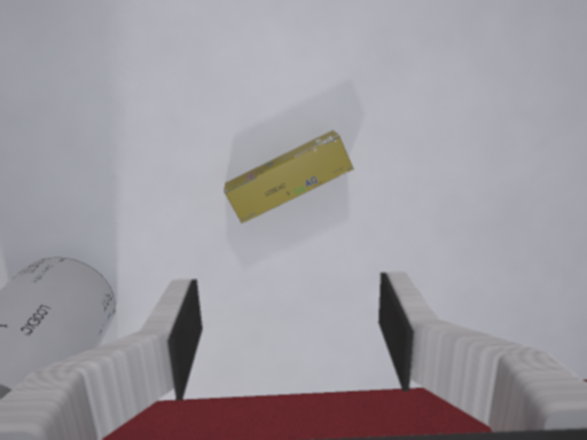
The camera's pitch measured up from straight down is 20 degrees.
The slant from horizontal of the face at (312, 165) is 0 degrees.
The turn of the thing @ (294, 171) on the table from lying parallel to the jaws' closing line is 24 degrees.
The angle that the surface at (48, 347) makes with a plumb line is 0 degrees.
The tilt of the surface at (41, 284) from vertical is 0 degrees.
